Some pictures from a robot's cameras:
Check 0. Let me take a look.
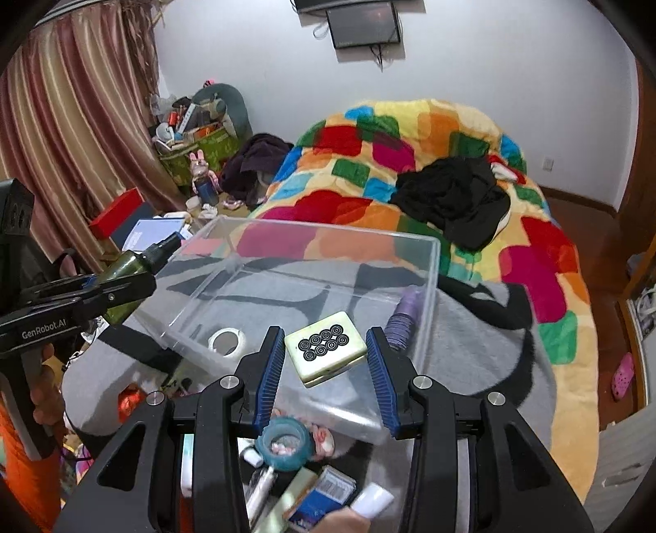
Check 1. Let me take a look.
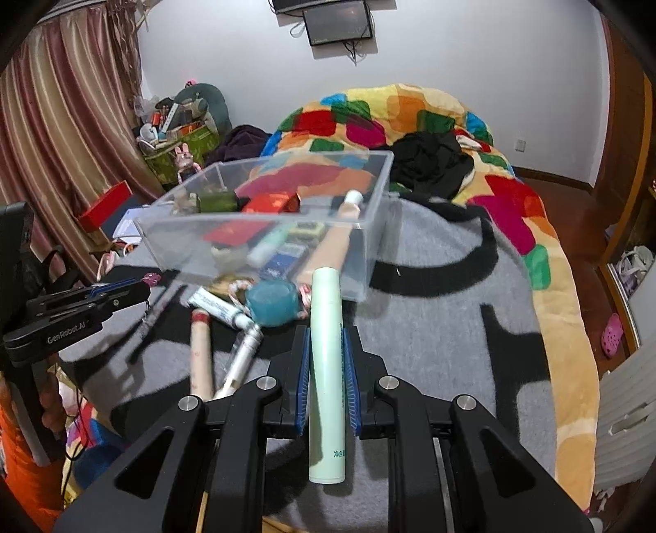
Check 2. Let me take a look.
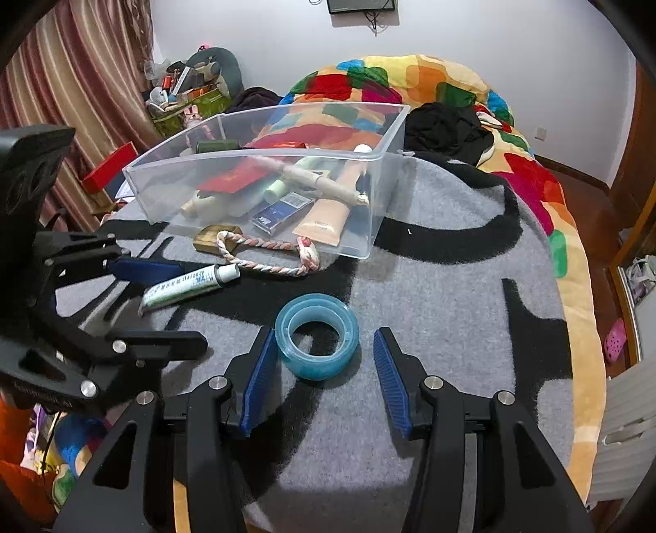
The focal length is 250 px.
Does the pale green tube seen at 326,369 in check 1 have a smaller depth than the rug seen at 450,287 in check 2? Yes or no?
yes
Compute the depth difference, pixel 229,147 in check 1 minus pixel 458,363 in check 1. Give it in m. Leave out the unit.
0.785
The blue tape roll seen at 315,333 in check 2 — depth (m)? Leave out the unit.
0.131
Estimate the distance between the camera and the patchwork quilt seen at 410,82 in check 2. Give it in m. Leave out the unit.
0.620
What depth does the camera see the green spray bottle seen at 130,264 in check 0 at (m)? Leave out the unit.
0.152
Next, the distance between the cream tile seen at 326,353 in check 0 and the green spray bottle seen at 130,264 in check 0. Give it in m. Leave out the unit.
0.159
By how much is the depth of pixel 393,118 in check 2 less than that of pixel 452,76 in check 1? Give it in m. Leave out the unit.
0.890
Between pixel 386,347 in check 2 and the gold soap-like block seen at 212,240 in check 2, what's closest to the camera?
pixel 386,347 in check 2
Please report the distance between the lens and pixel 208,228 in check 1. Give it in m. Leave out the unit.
0.193
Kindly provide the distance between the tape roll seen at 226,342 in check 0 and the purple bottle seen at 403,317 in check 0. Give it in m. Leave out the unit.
0.158
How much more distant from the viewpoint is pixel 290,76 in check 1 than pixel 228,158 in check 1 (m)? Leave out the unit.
0.423
